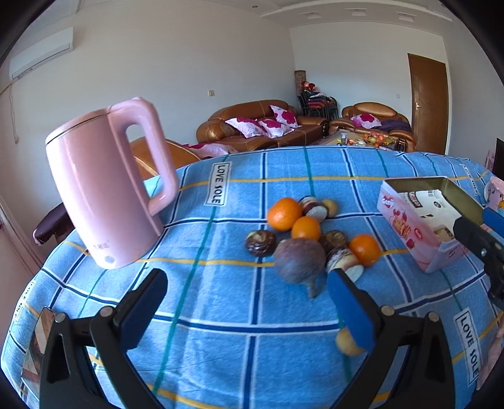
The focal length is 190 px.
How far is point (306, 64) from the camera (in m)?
3.19
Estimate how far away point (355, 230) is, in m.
0.23
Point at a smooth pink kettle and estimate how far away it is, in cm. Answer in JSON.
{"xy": [109, 206], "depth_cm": 20.2}
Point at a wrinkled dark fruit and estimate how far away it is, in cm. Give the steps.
Position in the image: (261, 242)
Edges: (260, 230), (260, 256)
Apparent size = 256 - 230 = 26 px
True size ≈ 3.0 cm
Distance = focal length * true size / apparent size = 190 * 3.0 / 26 = 21.9 cm
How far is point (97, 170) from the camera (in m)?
0.18
